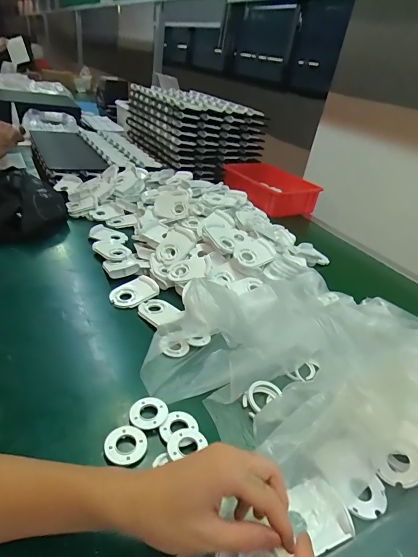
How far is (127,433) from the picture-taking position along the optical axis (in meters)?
0.40

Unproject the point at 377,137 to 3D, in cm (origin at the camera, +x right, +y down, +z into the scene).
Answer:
(75.2, -62.8, 157.2)

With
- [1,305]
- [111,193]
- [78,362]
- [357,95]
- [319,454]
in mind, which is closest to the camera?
[319,454]

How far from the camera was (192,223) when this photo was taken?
0.79 meters

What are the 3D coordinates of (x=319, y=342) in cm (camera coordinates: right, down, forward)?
(15.8, 9.2, 50.7)

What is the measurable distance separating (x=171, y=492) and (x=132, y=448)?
0.450 feet

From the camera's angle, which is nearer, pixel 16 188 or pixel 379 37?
pixel 16 188

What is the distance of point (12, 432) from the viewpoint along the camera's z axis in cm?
37.6

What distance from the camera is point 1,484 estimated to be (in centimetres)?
27.5

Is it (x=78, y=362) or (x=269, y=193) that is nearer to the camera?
(x=78, y=362)

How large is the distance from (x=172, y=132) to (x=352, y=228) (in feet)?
3.71

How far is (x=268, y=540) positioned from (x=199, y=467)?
71mm

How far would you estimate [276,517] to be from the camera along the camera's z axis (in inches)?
10.32

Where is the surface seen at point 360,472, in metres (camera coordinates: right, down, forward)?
(0.160, 0.205, 0.372)

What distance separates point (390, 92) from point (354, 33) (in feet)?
0.98

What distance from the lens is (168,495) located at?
259 millimetres

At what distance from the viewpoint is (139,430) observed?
398 mm

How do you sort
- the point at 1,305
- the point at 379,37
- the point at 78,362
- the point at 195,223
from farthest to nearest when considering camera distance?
the point at 379,37, the point at 195,223, the point at 1,305, the point at 78,362

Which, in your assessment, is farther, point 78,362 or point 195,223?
point 195,223

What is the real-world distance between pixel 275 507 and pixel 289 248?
643 mm

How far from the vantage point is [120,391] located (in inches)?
17.33

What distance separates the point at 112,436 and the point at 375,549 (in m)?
0.28

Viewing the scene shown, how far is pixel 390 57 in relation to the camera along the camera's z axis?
132.5 cm
